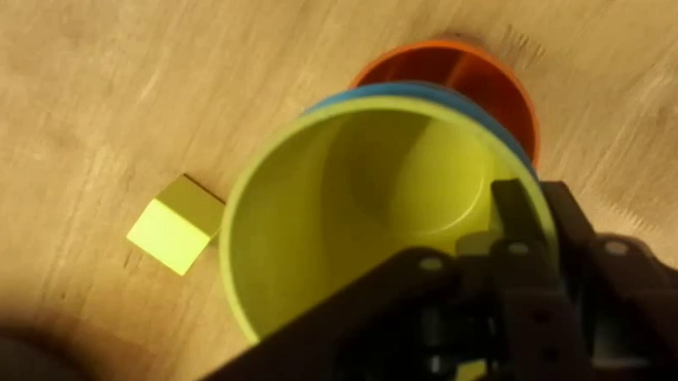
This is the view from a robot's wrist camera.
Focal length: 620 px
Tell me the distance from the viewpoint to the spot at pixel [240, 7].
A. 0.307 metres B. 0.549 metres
A
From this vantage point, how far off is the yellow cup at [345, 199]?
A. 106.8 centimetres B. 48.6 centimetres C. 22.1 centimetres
C
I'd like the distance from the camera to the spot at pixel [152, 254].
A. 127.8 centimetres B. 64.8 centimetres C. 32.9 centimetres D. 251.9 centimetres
C
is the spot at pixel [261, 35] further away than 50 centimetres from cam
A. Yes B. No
B
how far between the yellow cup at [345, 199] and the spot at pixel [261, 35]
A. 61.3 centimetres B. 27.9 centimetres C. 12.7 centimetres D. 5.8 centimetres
C
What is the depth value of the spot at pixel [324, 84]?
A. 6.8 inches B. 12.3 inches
B
